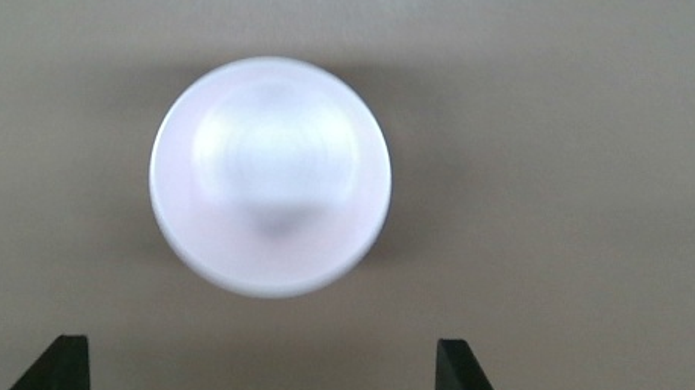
From the lens, the pale pink bowl at x=269, y=175 is about 13.1 inches away.
Going by the hand-eye camera, the hand must shift toward the pale pink bowl at x=269, y=175 up.
